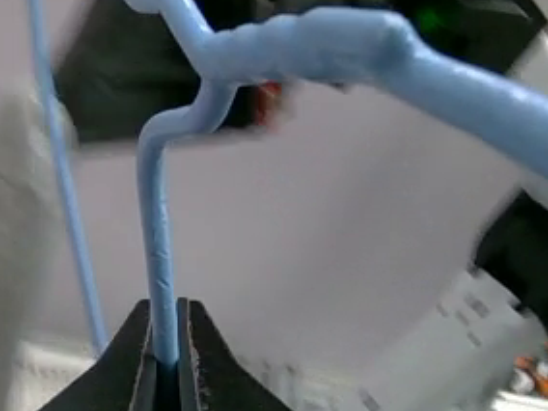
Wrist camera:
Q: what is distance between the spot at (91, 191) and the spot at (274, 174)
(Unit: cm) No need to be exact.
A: 20
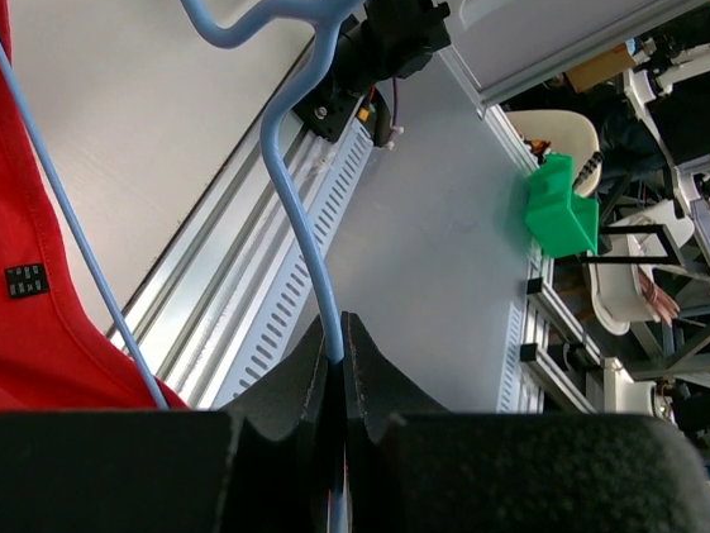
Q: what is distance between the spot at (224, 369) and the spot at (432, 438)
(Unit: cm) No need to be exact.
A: 37
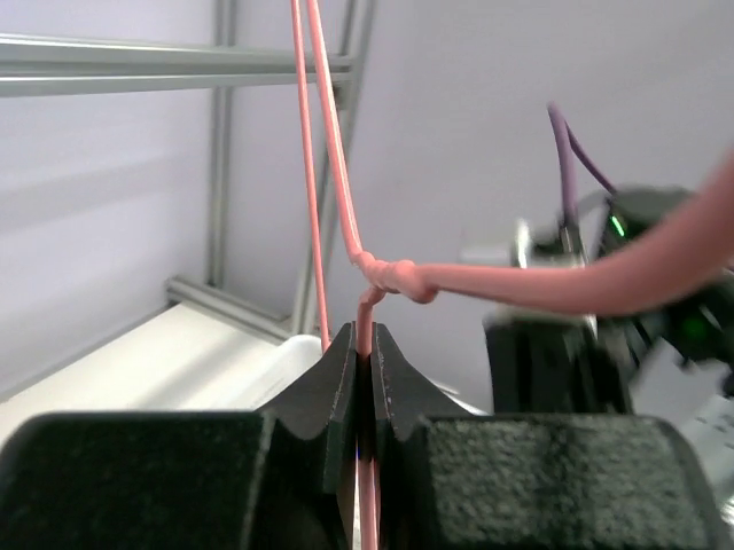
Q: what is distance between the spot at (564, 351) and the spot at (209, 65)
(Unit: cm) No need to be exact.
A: 36
